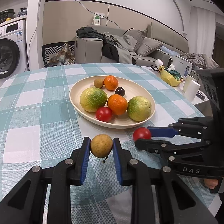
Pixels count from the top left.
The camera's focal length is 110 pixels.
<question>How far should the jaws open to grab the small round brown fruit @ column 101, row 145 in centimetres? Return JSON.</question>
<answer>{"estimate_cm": 2.4}</answer>
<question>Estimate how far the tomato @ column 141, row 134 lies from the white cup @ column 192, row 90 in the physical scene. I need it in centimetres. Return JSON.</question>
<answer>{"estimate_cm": 62.1}</answer>
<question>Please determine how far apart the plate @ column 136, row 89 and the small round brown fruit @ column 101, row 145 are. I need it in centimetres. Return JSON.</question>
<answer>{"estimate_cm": 23.4}</answer>
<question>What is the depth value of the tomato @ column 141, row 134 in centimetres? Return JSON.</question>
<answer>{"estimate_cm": 16.3}</answer>
